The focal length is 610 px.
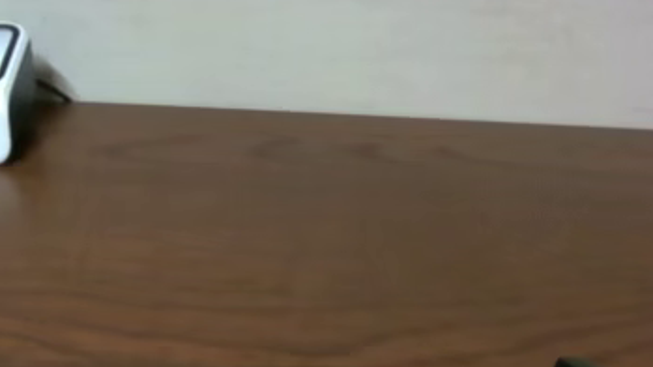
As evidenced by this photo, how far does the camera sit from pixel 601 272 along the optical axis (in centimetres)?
43.0

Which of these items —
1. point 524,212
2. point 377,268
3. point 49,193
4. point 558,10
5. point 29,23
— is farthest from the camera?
point 558,10

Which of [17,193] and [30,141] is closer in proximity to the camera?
[17,193]

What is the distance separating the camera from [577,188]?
0.532 m

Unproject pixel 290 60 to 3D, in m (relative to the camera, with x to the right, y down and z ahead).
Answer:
(-0.036, -0.117, 0.588)

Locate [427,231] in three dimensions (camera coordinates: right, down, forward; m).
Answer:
(0.070, 0.034, 0.449)

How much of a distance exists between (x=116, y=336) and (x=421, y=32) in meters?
0.401

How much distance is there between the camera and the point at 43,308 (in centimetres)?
32.9

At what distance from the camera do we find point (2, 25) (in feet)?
1.629

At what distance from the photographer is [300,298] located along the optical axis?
0.367m

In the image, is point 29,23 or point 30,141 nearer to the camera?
point 30,141

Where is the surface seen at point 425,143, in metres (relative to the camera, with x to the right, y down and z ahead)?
(0.087, -0.036, 0.576)

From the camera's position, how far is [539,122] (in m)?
0.643

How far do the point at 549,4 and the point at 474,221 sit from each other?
0.238 metres

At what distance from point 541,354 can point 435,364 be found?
0.205 ft

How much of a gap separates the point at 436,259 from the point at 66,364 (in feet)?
0.802

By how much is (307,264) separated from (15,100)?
0.912 ft

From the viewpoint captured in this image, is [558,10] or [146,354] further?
[558,10]

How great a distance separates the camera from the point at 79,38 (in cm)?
55.7

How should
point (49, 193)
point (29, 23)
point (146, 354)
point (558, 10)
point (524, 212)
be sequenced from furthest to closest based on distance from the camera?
point (558, 10) > point (29, 23) > point (524, 212) > point (49, 193) > point (146, 354)

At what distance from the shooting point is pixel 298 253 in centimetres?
40.8

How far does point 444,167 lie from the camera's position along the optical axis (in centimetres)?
53.8

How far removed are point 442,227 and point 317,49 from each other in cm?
22.4
